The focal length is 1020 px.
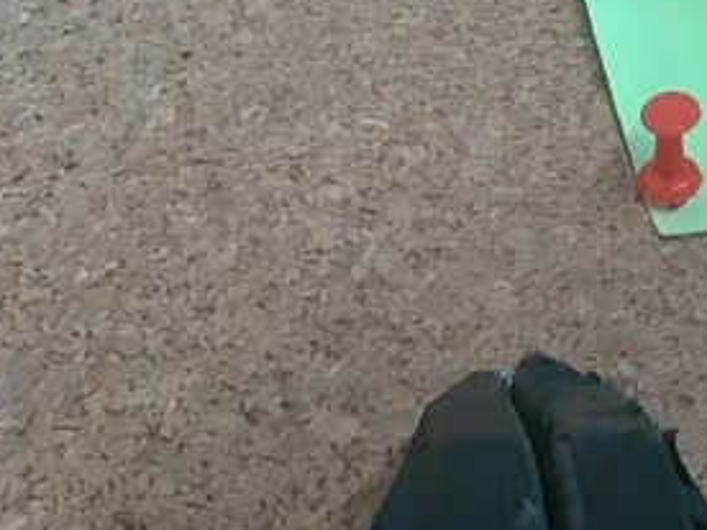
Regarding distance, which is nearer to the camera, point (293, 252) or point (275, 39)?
point (293, 252)

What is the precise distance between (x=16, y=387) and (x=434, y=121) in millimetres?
60

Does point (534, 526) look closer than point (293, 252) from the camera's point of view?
Yes

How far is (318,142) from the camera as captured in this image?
127 millimetres

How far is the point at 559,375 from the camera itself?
97 millimetres

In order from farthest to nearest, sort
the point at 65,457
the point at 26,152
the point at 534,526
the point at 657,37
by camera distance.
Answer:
the point at 657,37 → the point at 26,152 → the point at 65,457 → the point at 534,526

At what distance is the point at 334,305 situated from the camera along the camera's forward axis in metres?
0.112

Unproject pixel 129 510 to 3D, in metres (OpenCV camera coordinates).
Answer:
(-0.021, 0.023, 0.096)

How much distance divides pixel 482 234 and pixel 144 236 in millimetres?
39

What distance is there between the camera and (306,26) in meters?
0.141

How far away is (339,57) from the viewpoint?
0.137 meters

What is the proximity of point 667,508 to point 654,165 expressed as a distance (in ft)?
0.207

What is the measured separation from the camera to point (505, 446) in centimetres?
7.8

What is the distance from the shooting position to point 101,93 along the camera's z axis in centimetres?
13.0

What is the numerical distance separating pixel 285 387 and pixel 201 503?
0.015 m

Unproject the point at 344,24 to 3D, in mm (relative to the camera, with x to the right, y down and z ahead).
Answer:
(-1, -33, 142)

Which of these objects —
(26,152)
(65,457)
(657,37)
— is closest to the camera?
(65,457)

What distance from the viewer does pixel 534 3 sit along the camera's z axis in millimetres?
148

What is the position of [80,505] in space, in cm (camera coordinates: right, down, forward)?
(-2.6, 2.3, 9.6)

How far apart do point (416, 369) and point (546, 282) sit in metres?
0.020

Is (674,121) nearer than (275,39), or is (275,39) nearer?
(674,121)

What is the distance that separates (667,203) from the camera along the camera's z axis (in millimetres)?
123
